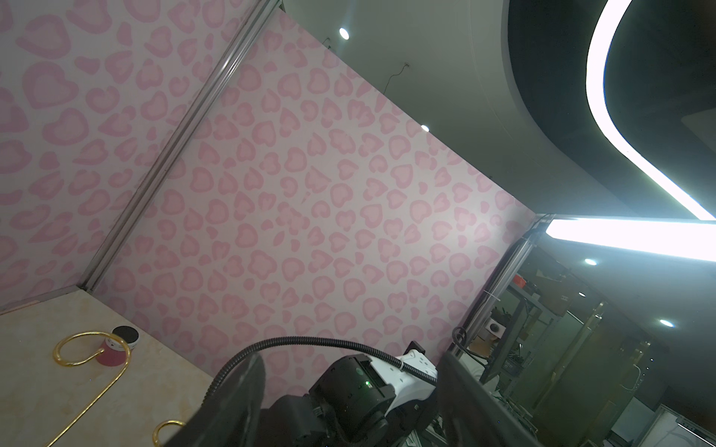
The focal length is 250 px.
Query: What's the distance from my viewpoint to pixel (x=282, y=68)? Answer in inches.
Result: It's about 29.3 inches away.
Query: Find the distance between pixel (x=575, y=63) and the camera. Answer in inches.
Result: Its depth is about 69.7 inches.
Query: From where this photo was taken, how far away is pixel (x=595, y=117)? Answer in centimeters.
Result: I'd say 164.4 centimeters.
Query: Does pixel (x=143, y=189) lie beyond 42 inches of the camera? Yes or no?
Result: no
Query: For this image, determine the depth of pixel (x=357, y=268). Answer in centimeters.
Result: Estimated at 79.7 centimeters.
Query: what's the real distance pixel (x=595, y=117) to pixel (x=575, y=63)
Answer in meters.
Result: Close to 0.423 meters.
